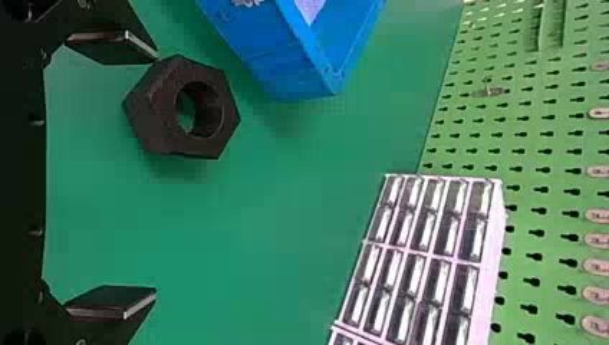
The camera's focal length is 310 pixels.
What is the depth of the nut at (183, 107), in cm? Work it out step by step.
True size ≈ 8.6 cm
Opposite edges: (167, 153), (199, 63)
Apparent size = √((199 - 167)² + (153 - 63)²) = 96 px
Depth = focal length × true size / apparent size = 310 × 8.6 / 96 = 27.8 cm
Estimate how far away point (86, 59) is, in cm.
25.5
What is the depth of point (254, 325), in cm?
41.6
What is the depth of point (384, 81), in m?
0.675
